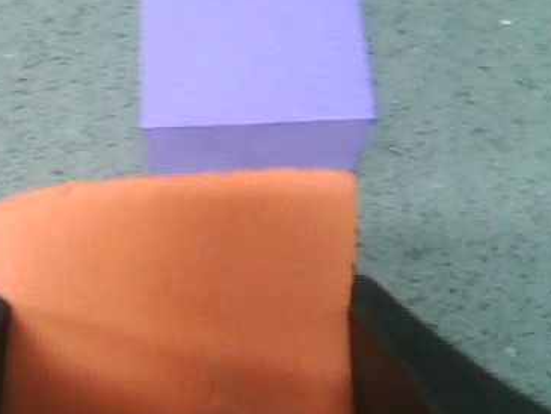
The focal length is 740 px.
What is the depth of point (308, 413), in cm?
10.2
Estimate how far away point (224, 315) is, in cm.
10.4
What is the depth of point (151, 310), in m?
0.10
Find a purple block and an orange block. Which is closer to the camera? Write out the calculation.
Purple block: pixel (254, 47), depth ≈ 20.1 cm
Orange block: pixel (177, 405), depth ≈ 10.2 cm
Comparison: 10.2 < 20.1
Closer: orange block
